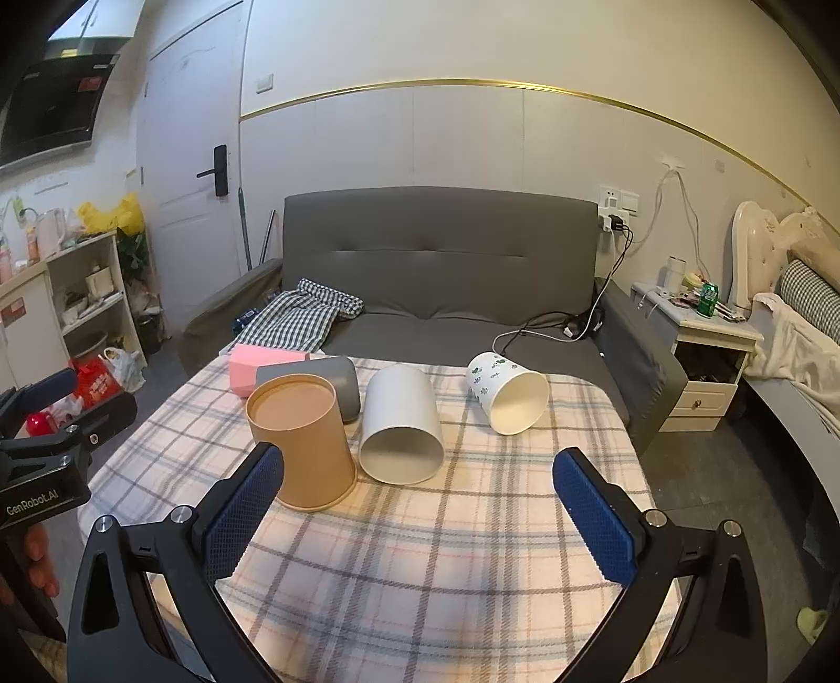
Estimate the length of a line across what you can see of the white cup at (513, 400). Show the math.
Physical size ≈ 9.2 cm
Opposite edges: (466, 379), (542, 413)
Size in pixels = sqrt((542 - 466)^2 + (413 - 379)^2) = 83 px
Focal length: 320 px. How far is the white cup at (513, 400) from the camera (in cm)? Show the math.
Distance = focal length * physical size / size in pixels = 320 * 9.2 / 83 = 35.5 cm
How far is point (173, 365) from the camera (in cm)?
141.3
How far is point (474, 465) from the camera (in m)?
0.288
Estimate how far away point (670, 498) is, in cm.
70.1
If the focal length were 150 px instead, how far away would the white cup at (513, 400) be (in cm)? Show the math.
Distance = focal length * physical size / size in pixels = 150 * 9.2 / 83 = 16.6 cm
